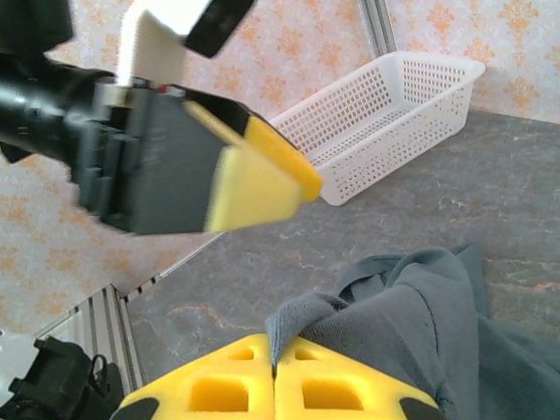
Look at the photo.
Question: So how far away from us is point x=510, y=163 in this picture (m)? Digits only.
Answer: 0.569

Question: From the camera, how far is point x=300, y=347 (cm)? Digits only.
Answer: 8.4

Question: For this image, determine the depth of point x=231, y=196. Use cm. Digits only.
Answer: 15.0

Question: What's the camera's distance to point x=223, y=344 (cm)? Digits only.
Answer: 52.5

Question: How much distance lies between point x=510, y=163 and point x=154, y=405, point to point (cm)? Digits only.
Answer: 62.6

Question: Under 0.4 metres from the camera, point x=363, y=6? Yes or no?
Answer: No

